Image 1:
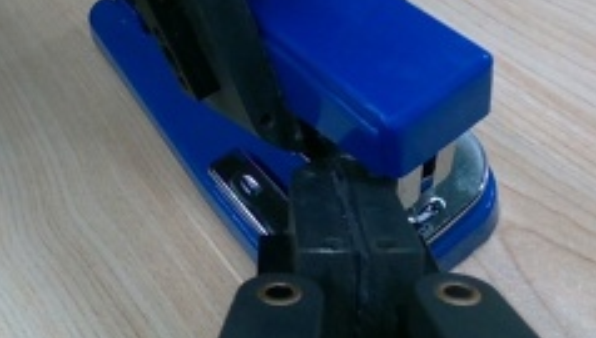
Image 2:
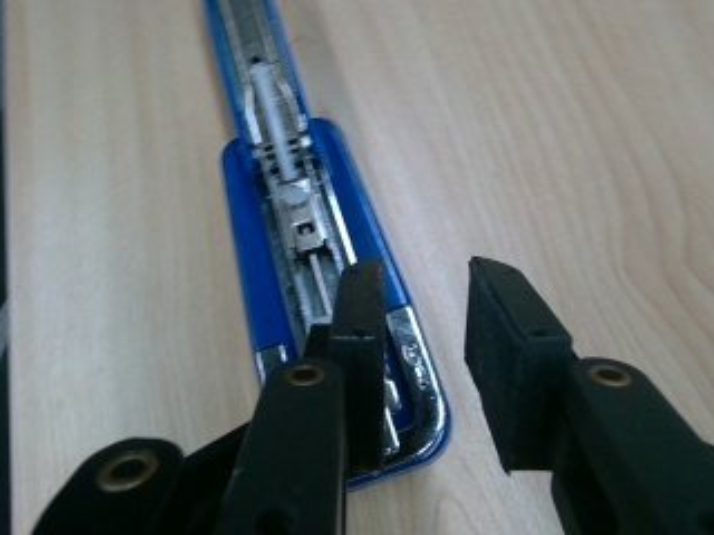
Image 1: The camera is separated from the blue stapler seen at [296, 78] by 9.2 centimeters.
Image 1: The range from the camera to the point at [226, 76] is 9.9 centimeters.
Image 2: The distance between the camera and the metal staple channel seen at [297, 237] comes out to 15.3 centimeters.
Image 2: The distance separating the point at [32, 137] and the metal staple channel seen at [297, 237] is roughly 13.4 centimeters.
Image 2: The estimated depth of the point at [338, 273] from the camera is 15.1 centimeters.
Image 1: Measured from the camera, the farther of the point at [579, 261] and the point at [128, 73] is the point at [128, 73].
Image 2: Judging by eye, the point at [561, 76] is 21.0 centimeters from the camera.
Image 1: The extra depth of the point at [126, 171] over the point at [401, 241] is 7.7 centimeters.
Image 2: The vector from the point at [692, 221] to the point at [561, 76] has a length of 8.3 centimeters.
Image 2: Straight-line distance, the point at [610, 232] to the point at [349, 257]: 10.5 centimeters.
